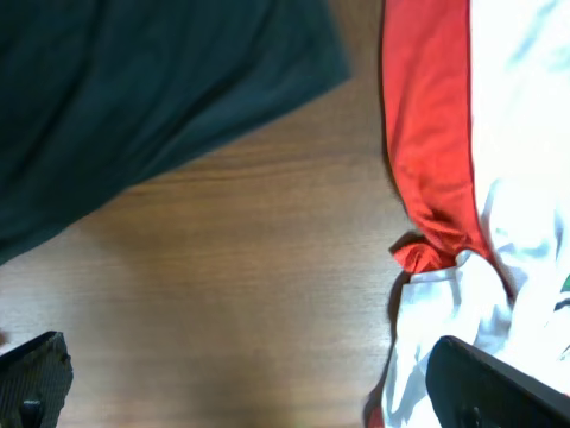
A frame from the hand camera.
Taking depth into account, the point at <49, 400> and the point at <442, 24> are three hundred fifty-five millimetres apart.
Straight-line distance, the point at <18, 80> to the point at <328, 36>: two hundred eighty millimetres.
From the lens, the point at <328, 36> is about three hundred twenty-three millimetres away.
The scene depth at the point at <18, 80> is three hundred twenty-eight millimetres.
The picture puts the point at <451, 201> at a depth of three hundred fifty-three millimetres.
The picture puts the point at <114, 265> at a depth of three hundred seventy-one millimetres.
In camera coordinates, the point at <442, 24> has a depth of three hundred twenty millimetres.
